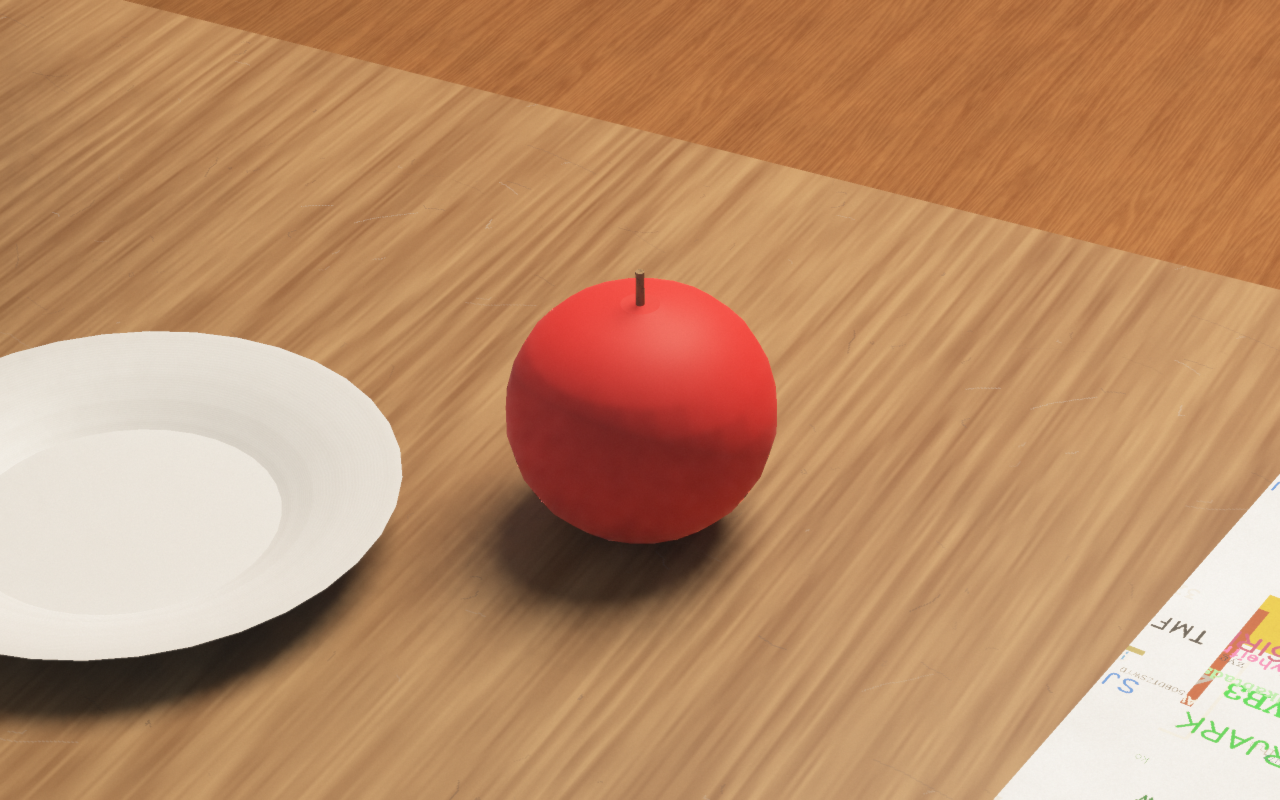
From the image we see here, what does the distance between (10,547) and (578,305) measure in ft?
0.56

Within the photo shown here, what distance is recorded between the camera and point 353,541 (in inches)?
32.72

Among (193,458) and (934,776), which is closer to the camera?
(934,776)

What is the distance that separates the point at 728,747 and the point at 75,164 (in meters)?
0.37

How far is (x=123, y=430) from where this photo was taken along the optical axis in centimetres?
89.6

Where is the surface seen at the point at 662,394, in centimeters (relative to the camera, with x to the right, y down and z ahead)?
(0.6, -0.1, 81.2)

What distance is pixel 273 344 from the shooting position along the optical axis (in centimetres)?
94.1

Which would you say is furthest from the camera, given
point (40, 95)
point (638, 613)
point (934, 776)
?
point (40, 95)

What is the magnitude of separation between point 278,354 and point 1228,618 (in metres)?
0.29

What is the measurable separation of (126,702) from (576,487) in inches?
5.14

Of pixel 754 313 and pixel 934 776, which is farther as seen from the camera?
pixel 754 313

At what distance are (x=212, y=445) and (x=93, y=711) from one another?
11.6 centimetres

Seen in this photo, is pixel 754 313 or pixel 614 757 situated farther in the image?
pixel 754 313

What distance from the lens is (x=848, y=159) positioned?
8.533ft

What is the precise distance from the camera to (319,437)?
2.884ft

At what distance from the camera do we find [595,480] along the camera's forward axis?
0.82 metres

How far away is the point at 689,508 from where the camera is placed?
82.5cm

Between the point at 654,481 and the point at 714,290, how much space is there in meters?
0.16

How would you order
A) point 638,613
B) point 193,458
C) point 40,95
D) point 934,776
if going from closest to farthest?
point 934,776
point 638,613
point 193,458
point 40,95

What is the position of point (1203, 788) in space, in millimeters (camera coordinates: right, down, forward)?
(138, 95, 753)

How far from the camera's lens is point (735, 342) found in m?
0.83

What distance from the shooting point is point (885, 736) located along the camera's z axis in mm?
785

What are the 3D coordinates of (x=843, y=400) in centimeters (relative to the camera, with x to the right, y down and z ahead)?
(6.0, 0.0, 91.2)
